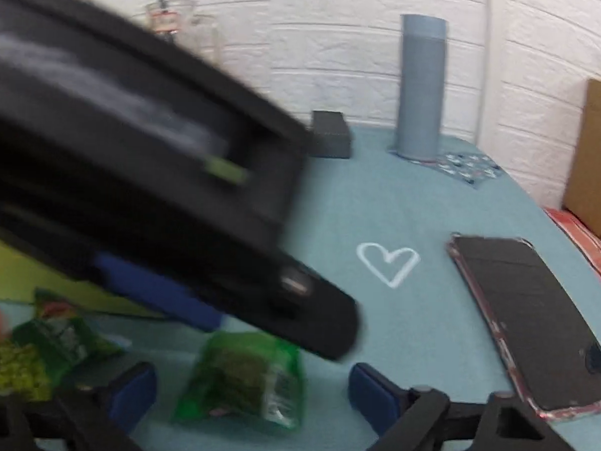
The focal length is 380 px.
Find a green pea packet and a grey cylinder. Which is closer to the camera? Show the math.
Green pea packet: pixel (248, 373), depth ≈ 13.6 cm
Grey cylinder: pixel (423, 73), depth ≈ 35.9 cm
Comparison: 13.6 < 35.9
Answer: green pea packet
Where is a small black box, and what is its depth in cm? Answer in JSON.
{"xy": [331, 132], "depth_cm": 41.5}
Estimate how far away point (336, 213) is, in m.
0.296
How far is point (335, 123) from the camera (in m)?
0.453
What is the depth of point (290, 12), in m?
0.476
